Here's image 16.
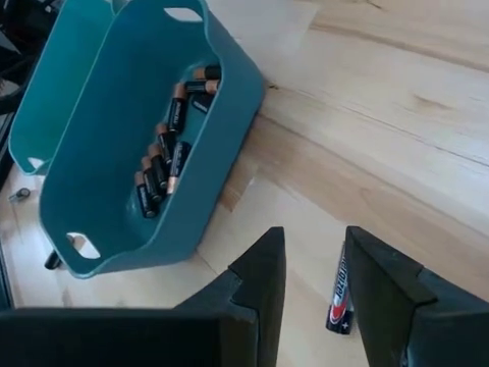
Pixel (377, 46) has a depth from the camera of 8.2 in.
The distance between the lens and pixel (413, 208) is 6.7 in.
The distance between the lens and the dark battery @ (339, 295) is 6.8 in.
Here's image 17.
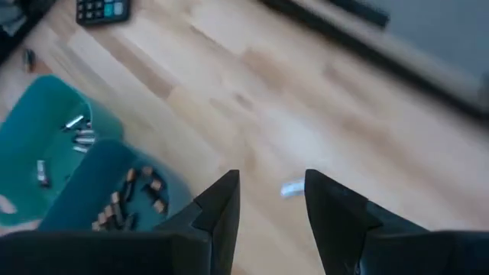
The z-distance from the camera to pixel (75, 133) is 17.0 in.
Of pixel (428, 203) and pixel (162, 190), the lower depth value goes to pixel (428, 203).
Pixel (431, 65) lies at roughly 12.4 in from the camera.
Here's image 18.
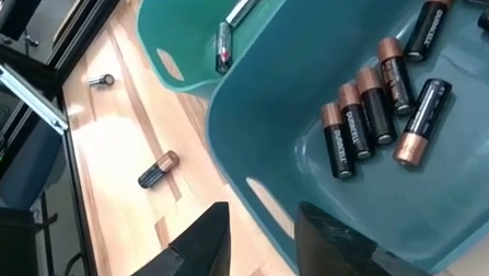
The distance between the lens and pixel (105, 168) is 16.7 in.
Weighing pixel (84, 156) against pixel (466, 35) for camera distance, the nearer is pixel (466, 35).
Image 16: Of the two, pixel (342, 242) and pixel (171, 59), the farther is pixel (171, 59).
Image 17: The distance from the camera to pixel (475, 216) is 10.7 in.
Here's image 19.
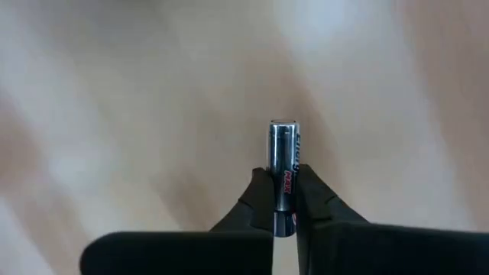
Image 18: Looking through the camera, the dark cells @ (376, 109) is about 8.5 in away.
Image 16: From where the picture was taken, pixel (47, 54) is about 16.4 in away.
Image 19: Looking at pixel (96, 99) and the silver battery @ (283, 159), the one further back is pixel (96, 99).
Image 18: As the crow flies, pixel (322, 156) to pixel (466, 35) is 4.1 in.
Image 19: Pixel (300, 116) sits 4.3 in from the camera.
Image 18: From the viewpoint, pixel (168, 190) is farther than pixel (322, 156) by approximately 3.8 in.
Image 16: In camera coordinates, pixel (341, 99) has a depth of 8.6 in.
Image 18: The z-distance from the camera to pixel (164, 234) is 12.5 in.
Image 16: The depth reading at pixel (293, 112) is 9.6 in.
